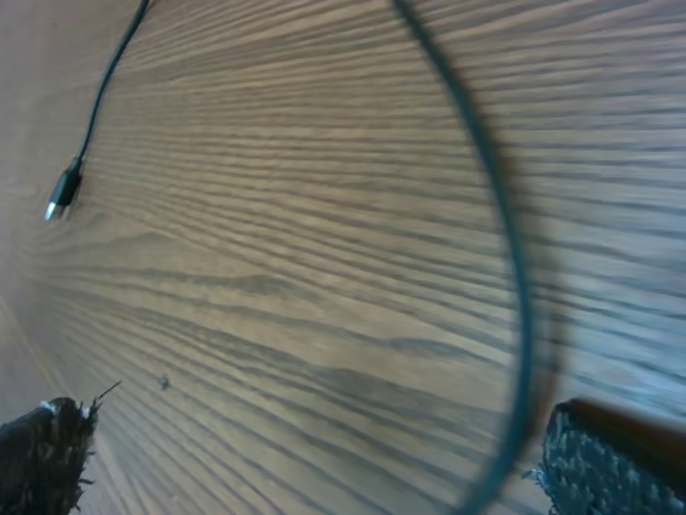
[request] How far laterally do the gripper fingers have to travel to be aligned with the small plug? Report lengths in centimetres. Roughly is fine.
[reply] Left by 19cm.
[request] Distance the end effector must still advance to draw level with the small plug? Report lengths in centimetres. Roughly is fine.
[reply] About 26cm.
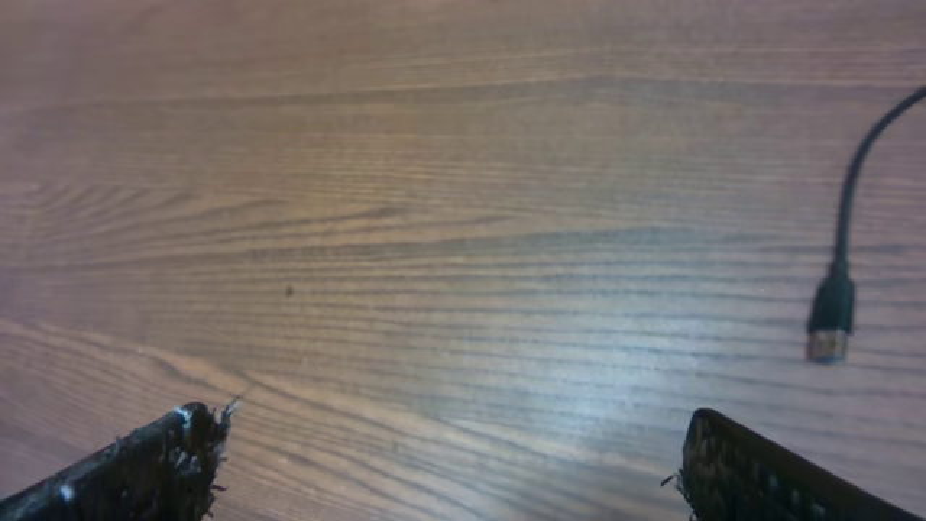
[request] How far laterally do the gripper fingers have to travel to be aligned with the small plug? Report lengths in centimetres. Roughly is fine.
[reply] Right by 17cm.
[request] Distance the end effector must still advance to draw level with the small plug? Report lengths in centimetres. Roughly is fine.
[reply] About 12cm.
